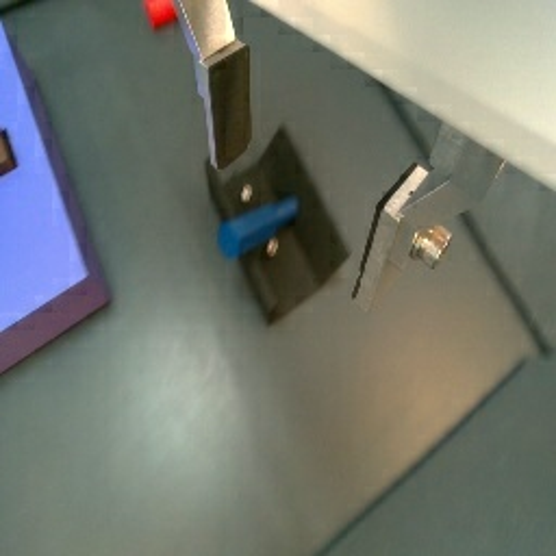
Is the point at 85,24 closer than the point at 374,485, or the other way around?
the point at 374,485

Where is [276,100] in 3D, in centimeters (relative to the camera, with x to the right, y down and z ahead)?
(0.6, -15.4, 38.8)

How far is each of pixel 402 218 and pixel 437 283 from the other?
284mm

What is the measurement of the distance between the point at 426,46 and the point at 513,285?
1.170 feet

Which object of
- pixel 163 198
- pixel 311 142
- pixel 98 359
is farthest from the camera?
pixel 311 142

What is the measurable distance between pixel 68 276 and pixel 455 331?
0.351 m

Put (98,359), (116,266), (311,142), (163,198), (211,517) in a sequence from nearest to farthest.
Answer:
1. (211,517)
2. (98,359)
3. (116,266)
4. (163,198)
5. (311,142)

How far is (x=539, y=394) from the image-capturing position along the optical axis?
302 millimetres

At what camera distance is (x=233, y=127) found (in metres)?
0.157

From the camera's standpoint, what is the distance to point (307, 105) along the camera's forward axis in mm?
389

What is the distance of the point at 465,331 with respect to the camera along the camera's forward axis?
336mm

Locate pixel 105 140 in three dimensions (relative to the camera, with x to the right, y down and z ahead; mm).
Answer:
(-177, -112, 359)

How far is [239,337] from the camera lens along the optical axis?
31.8 cm

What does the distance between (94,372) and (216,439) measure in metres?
0.118

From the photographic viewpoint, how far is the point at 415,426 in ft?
1.013

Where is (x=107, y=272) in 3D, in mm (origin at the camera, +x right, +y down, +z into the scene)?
(-157, -6, 324)

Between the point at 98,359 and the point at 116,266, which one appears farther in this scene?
the point at 116,266

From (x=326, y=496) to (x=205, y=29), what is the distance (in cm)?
27.4

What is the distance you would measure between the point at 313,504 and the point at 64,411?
0.730 feet

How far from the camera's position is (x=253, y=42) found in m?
0.407

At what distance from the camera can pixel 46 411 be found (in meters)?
0.290

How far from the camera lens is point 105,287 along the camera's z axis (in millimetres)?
310

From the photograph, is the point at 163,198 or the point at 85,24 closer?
the point at 163,198
